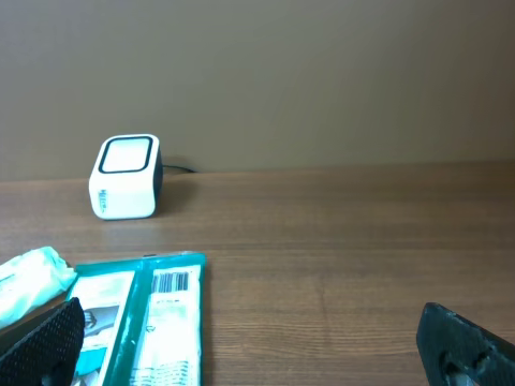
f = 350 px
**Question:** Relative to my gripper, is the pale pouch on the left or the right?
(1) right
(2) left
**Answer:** (2)

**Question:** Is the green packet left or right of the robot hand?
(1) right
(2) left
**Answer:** (2)

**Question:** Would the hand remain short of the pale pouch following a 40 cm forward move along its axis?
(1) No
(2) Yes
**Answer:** (1)

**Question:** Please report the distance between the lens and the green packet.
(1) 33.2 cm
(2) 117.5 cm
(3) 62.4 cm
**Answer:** (1)

